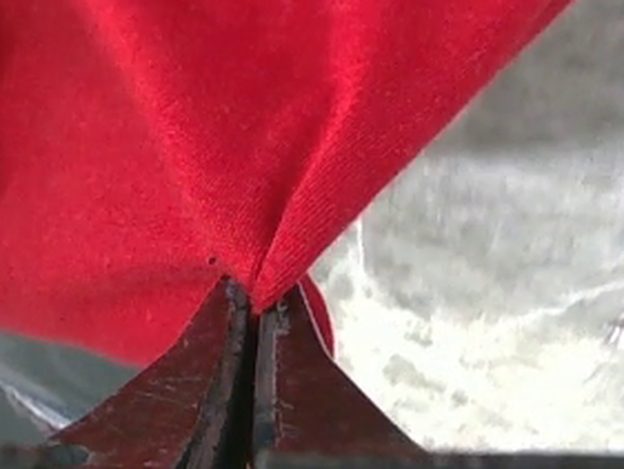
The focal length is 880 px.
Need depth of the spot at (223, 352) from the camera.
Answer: 10.7 cm
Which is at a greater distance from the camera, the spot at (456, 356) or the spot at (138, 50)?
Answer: the spot at (456, 356)
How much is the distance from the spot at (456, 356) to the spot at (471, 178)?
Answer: 6.1 cm
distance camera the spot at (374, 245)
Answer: 28.8 cm
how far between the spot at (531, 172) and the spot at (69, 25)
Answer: 14.5 cm
